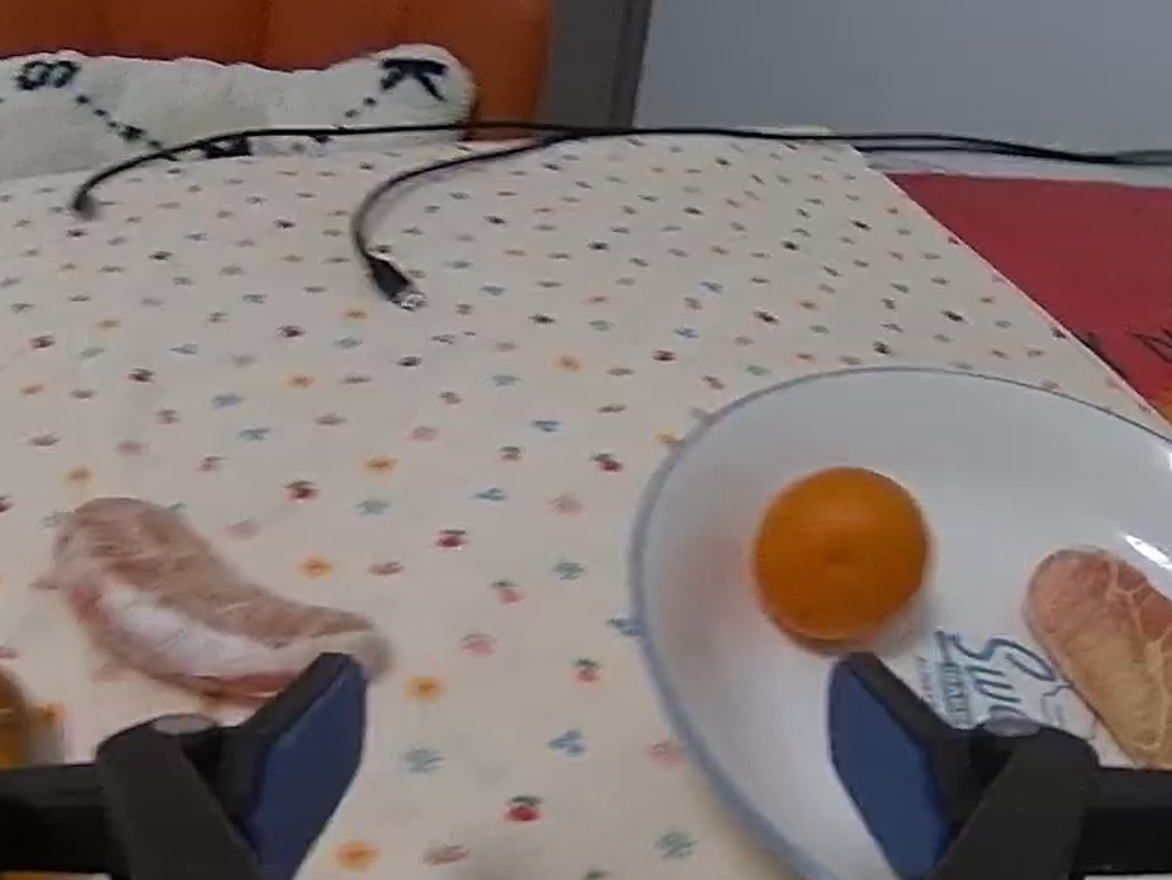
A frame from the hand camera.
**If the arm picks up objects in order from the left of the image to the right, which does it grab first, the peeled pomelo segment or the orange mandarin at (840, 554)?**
the orange mandarin

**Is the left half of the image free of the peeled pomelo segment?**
yes

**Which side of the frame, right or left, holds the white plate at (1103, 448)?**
right

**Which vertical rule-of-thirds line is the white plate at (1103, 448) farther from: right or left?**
left

